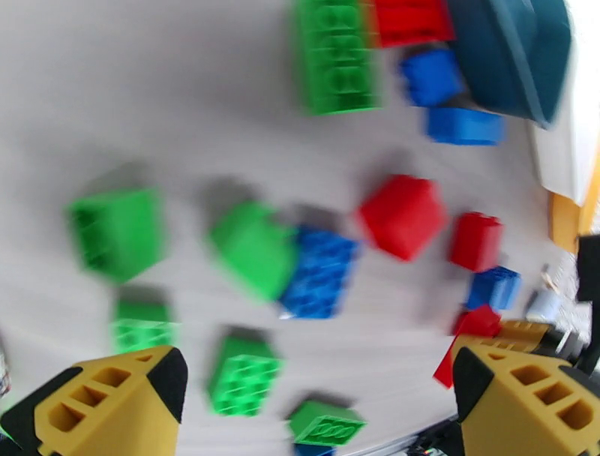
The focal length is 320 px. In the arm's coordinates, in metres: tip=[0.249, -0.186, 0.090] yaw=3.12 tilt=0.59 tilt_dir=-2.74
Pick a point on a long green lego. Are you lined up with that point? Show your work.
Long green lego: at (336, 55)
Where the gripper would land: (230, 282)
Offset right in the image ~ 0.046 m
Offset up in the image ~ 0.112 m
Image right, in the arm's axes = (cos(yaw), sin(yaw)) = (cos(3.12), sin(3.12)) = (-1.000, 0.022)
Image up, in the arm's axes = (-sin(yaw), cos(yaw)) = (-0.022, -1.000)
Move = offset right * image right + offset up * image up = 0.046 * (-1.000, 0.022) + 0.112 * (-0.022, -1.000) = (-0.048, -0.111) m
Goal = tip + move = (0.249, -0.186) + (-0.048, -0.111) = (0.201, -0.297) m
Length of the move = sqrt((-0.048)**2 + (-0.111)**2) = 0.121 m
Lined up (within 0.02 m)? 0.121 >= 0.02, so no
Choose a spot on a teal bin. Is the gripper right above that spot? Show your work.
Teal bin: at (511, 46)
Where the gripper would land: (230, 282)
Offset right in the image ~ 0.142 m
Offset up in the image ~ 0.139 m
Image right, in the arm's axes = (cos(yaw), sin(yaw)) = (cos(3.12), sin(3.12)) = (-1.000, 0.022)
Image up, in the arm's axes = (-sin(yaw), cos(yaw)) = (-0.022, -1.000)
Move = offset right * image right + offset up * image up = 0.142 * (-1.000, 0.022) + 0.139 * (-0.022, -1.000) = (-0.145, -0.136) m
Goal = tip + move = (0.249, -0.186) + (-0.145, -0.136) = (0.104, -0.322) m
Length of the move = sqrt((-0.145)**2 + (-0.136)**2) = 0.199 m
Lined up (within 0.02 m)? 0.199 >= 0.02, so no
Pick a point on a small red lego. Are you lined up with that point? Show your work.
Small red lego: at (478, 233)
Where the gripper would land: (230, 282)
Offset right in the image ~ 0.185 m
Offset up in the image ~ 0.006 m
Image right, in the arm's axes = (cos(yaw), sin(yaw)) = (cos(3.12), sin(3.12)) = (-1.000, 0.022)
Image up, in the arm's axes = (-sin(yaw), cos(yaw)) = (-0.022, -1.000)
Move = offset right * image right + offset up * image up = 0.185 * (-1.000, 0.022) + 0.006 * (-0.022, -1.000) = (-0.185, -0.002) m
Goal = tip + move = (0.249, -0.186) + (-0.185, -0.002) = (0.064, -0.188) m
Length of the move = sqrt((-0.185)**2 + (-0.002)**2) = 0.185 m
Lined up (within 0.02 m)? 0.185 >= 0.02, so no
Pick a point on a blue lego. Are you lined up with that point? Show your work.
Blue lego: at (451, 125)
Where the gripper would land: (230, 282)
Offset right in the image ~ 0.132 m
Offset up in the image ~ 0.085 m
Image right, in the arm's axes = (cos(yaw), sin(yaw)) = (cos(3.12), sin(3.12)) = (-1.000, 0.022)
Image up, in the arm's axes = (-sin(yaw), cos(yaw)) = (-0.022, -1.000)
Move = offset right * image right + offset up * image up = 0.132 * (-1.000, 0.022) + 0.085 * (-0.022, -1.000) = (-0.134, -0.082) m
Goal = tip + move = (0.249, -0.186) + (-0.134, -0.082) = (0.115, -0.268) m
Length of the move = sqrt((-0.134)**2 + (-0.082)**2) = 0.157 m
Lined up (within 0.02 m)? 0.157 >= 0.02, so no
